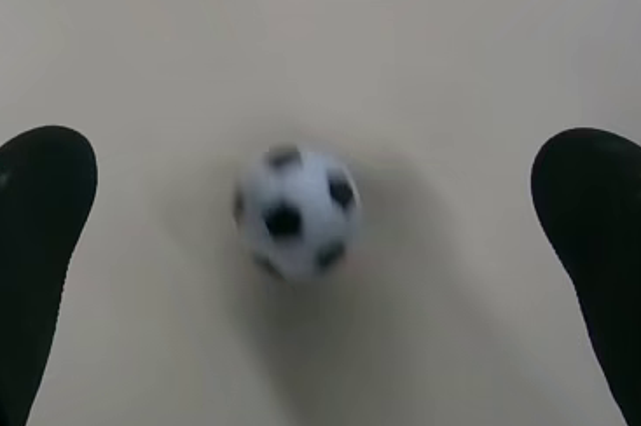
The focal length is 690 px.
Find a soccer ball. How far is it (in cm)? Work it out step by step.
Pixel: (297, 210)
Opposite edges: (266, 154), (331, 268)
Apparent size = √((331 - 266)² + (268 - 154)²) = 131 px
True size ≈ 2.4 cm
Depth = focal length × true size / apparent size = 690 × 2.4 / 131 = 12.6 cm
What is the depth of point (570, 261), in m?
0.093
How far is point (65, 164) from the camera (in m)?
0.095
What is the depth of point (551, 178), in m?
0.098
